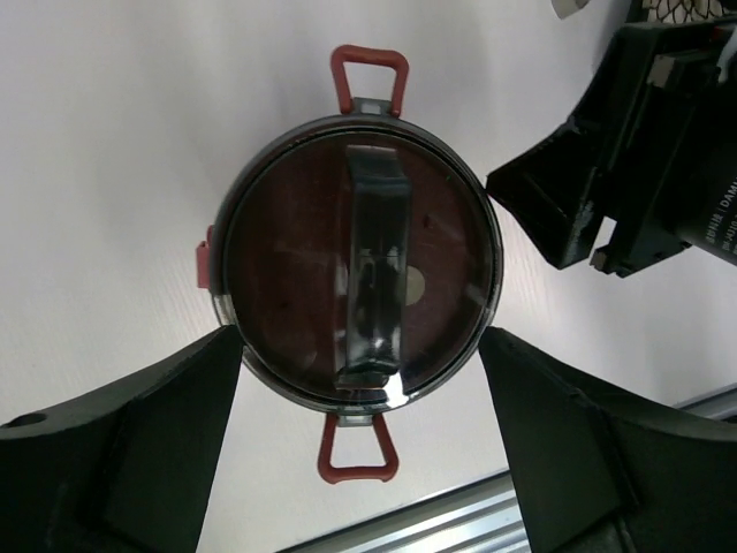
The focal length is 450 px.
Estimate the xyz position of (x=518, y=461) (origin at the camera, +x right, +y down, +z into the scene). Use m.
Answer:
(0.040, 0.048, 0.119)

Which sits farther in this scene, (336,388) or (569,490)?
(336,388)

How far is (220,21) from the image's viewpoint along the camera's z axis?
0.34 metres

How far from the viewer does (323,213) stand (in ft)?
0.68

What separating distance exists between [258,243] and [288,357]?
0.06 m

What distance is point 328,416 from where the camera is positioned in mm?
224

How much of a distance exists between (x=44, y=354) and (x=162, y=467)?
347 mm

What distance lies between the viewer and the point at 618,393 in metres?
0.09

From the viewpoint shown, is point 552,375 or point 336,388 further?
point 336,388

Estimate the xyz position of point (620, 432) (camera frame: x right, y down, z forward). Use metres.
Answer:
(0.040, 0.025, 0.072)

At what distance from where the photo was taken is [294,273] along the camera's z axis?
0.691 feet

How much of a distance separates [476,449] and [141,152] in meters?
0.40

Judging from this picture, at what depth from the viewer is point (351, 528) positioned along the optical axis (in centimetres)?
43.9

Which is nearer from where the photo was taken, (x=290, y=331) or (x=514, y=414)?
(x=514, y=414)

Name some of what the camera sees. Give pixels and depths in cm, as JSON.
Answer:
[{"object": "lunch box", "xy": [289, 265], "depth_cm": 21.0}, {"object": "worktop", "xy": [116, 138], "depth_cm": 34.4}]

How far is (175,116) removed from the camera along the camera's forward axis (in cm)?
34.9

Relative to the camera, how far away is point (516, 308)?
428 mm

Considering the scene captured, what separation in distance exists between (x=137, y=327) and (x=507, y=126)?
14.25 inches
